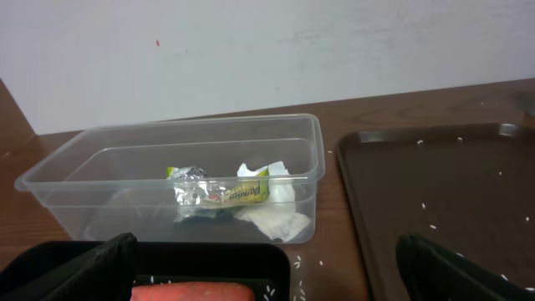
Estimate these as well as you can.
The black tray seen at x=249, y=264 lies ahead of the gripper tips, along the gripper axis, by 0.111 meters.
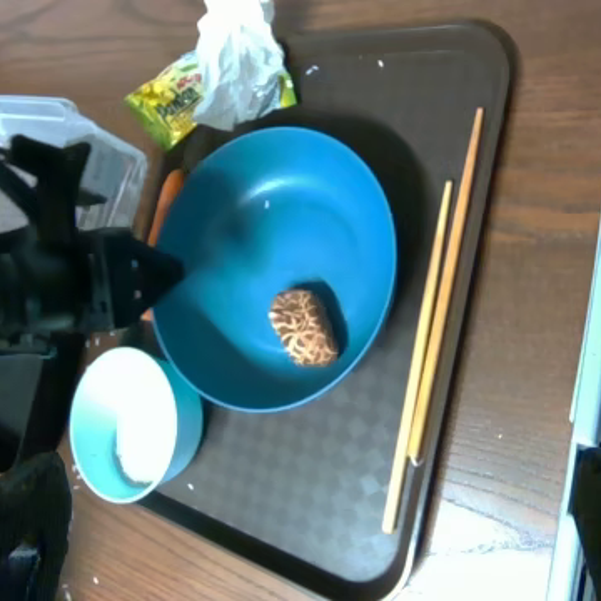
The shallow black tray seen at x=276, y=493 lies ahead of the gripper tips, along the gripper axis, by 0.235 meters.
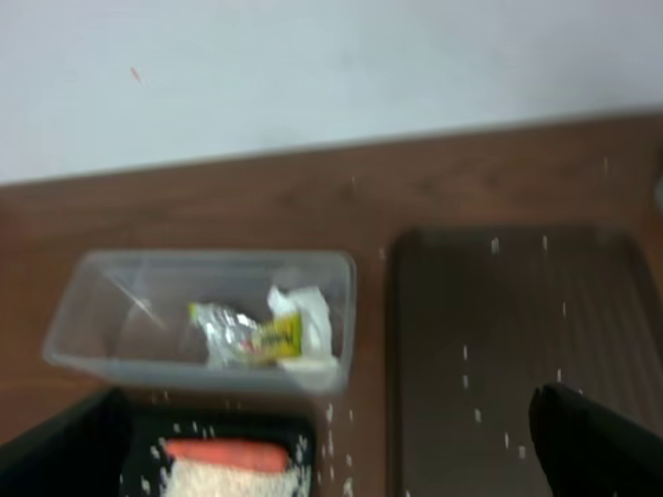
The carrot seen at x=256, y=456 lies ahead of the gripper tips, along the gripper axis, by 0.235 meters.
